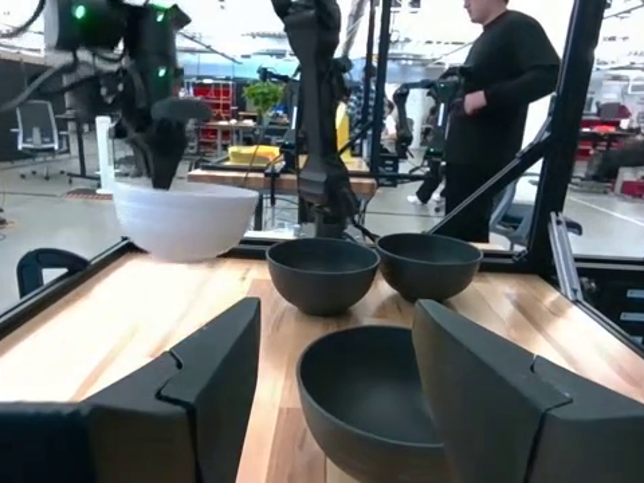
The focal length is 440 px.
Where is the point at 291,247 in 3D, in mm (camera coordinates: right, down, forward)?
(-45, 9, 636)

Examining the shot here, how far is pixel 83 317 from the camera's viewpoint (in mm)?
532

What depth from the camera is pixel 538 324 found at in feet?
1.916

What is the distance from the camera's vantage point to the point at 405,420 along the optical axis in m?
0.369

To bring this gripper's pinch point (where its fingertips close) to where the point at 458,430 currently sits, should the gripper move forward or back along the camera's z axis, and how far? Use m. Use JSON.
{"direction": "back", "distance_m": 0.027}

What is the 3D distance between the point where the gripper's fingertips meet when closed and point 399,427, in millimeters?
292

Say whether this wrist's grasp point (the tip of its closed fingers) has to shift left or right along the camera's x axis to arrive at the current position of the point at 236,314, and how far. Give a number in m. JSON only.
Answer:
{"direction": "left", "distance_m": 0.024}

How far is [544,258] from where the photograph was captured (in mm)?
753

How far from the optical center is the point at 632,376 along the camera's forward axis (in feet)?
1.545

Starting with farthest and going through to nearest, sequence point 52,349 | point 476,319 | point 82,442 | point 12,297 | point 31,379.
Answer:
point 12,297 → point 476,319 → point 52,349 → point 31,379 → point 82,442

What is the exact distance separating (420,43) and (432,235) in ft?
13.959

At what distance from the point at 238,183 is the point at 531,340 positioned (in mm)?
1343

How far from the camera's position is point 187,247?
40.8 cm

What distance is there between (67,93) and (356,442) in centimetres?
43.3

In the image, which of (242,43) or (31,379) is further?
(242,43)

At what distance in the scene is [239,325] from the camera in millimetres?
88

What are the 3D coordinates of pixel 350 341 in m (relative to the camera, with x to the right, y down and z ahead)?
(0.025, 0.088, 0.385)

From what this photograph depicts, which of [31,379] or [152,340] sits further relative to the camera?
[152,340]

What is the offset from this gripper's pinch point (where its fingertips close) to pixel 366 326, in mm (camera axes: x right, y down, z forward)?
(34, 57, 283)

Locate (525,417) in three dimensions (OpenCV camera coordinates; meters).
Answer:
(0.029, 0.025, 0.062)

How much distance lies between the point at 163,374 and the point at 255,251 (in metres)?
0.722

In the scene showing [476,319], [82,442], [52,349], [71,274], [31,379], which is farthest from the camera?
[71,274]

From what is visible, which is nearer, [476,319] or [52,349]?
[52,349]

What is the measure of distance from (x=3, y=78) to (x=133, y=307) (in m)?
4.882

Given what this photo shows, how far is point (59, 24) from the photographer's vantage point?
402mm

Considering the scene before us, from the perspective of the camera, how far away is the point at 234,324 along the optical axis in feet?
0.291

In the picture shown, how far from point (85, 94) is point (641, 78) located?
549.1 centimetres
